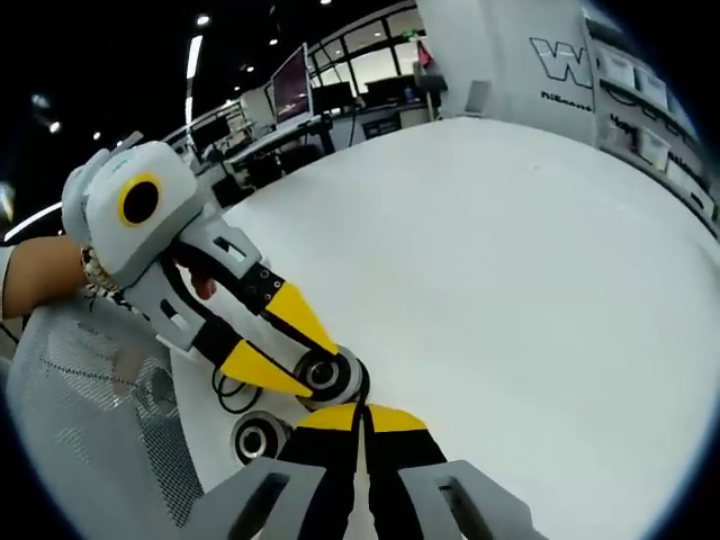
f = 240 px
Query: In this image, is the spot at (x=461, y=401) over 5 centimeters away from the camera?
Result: Yes
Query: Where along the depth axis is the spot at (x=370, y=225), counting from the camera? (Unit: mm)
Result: 255 millimeters
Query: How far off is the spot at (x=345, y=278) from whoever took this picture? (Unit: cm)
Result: 20.3 centimeters
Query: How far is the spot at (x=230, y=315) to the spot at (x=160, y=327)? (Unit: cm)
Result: 11.9 centimeters
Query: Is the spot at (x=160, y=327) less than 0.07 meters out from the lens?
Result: No
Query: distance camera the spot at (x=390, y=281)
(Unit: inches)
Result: 7.4 inches
